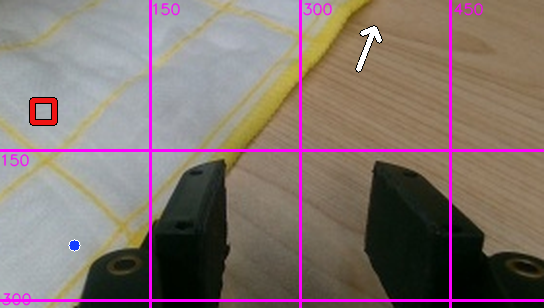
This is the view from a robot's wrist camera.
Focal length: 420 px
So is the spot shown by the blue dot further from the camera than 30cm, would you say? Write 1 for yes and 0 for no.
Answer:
0
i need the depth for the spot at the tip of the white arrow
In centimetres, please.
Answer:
17.2cm
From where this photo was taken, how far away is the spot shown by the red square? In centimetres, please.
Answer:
14.0cm
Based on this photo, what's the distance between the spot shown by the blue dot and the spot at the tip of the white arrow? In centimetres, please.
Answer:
13.5cm
